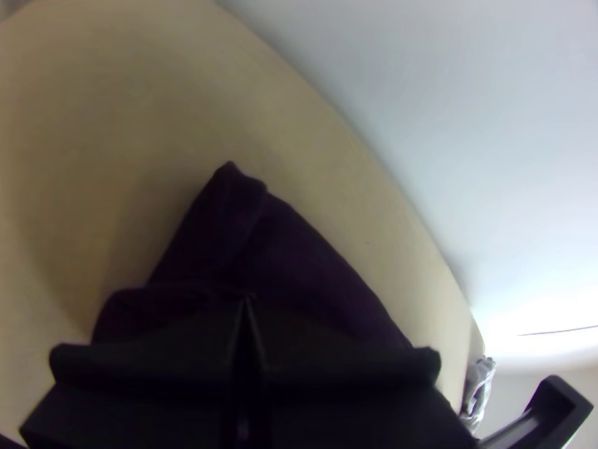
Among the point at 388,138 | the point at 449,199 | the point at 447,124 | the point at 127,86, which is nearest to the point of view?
the point at 127,86

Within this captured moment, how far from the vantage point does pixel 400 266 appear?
1.103ft

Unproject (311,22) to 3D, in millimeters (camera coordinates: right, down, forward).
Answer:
(29, -262, 309)

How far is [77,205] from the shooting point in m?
0.12

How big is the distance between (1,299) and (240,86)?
22.6cm

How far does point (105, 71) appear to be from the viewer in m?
0.14

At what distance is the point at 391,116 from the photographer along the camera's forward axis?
400 millimetres

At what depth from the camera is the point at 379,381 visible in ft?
0.15

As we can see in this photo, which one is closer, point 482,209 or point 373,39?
point 373,39

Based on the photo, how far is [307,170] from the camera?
0.25m

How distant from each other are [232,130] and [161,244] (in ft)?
0.33

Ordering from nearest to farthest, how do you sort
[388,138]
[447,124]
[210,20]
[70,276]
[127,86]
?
[70,276] → [127,86] → [210,20] → [447,124] → [388,138]

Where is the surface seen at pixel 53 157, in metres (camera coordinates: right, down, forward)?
(-0.133, -0.039, 0.112)

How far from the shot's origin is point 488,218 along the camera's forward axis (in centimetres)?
48.9

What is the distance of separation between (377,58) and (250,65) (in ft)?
0.65

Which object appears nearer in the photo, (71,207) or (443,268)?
(71,207)

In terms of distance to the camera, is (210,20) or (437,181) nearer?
(210,20)

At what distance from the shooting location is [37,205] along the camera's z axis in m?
0.10

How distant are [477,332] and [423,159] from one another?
20.45 inches

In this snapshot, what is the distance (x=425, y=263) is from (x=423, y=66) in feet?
0.89

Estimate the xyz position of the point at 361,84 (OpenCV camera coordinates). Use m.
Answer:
(0.097, -0.198, 0.371)

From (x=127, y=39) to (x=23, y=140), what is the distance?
0.352ft

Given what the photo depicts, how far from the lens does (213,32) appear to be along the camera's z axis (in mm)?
203
